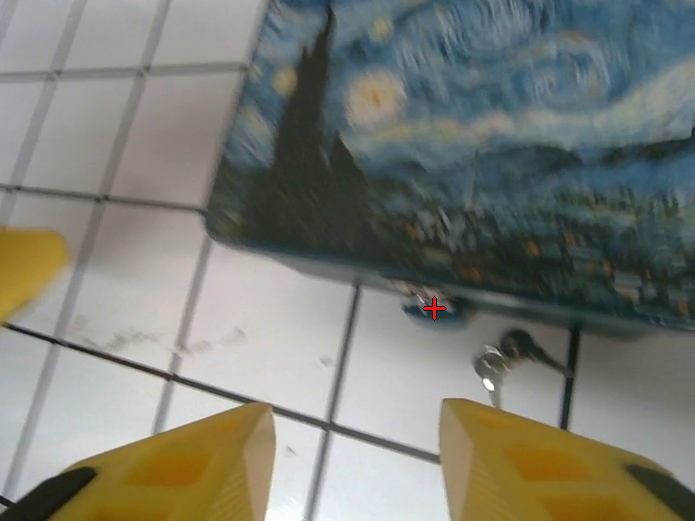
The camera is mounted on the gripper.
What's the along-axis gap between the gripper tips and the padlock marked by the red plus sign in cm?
7.9
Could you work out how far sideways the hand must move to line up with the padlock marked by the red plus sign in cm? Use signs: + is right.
+3.3
